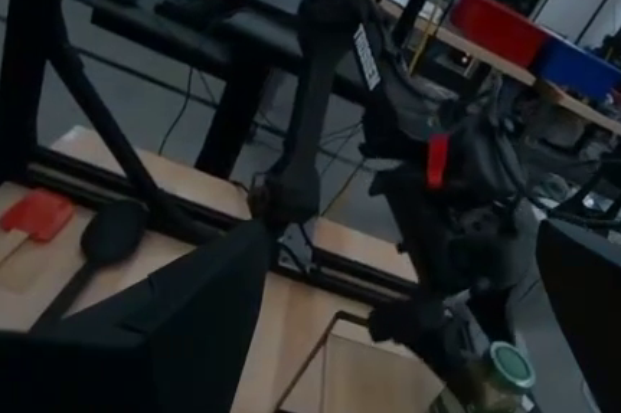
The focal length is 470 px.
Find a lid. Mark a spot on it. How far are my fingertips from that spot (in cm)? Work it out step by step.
Where the fingertips would meet: pixel (404, 238), depth ≈ 10.9 cm
Lid: pixel (513, 366), depth ≈ 39.7 cm
Ahead = object depth - fingertip depth = 39.7 - 10.9 = 28.8 cm
Right of the fingertips ≈ 12.1 cm
Down from the fingertips ≈ 15.8 cm
Distance = sqrt(ahead^2 + right^2 + down^2) = sqrt(28.8^2 + 12.1^2 + 15.8^2) = 35.0 cm
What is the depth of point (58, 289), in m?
0.54
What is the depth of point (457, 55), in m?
3.05
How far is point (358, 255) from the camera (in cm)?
84.9
